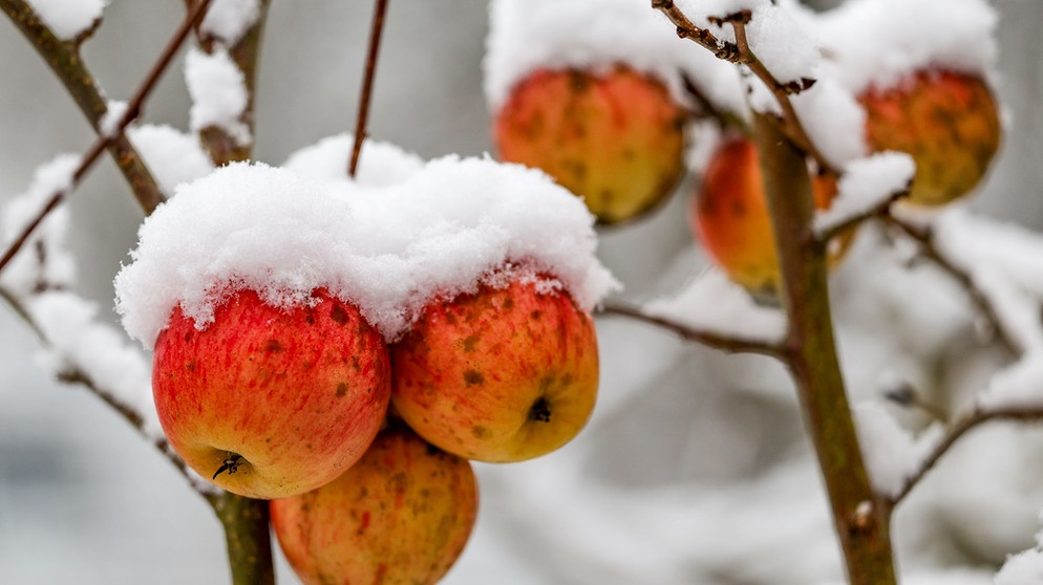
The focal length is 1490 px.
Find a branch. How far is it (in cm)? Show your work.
Pixel: (697, 333)
Edges: (600, 308), (781, 354)
Size in pixels = √((781 − 600)² + (354 − 308)²) = 187 px
Physical size ≈ 6.6 cm
Depth = focal length × physical size ÷ size in pixels = 1490 × 6.6 ÷ 187 = 52.6 cm
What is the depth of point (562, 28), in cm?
66.3
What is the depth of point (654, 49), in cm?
66.3
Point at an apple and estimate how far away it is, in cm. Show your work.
Pixel: (272, 392)
Edges: (156, 403), (389, 382)
Size in pixels = √((389 − 156)² + (403 − 382)²) = 234 px
Physical size ≈ 6.7 cm
Depth = focal length × physical size ÷ size in pixels = 1490 × 6.7 ÷ 234 = 42.7 cm
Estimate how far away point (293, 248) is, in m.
0.429
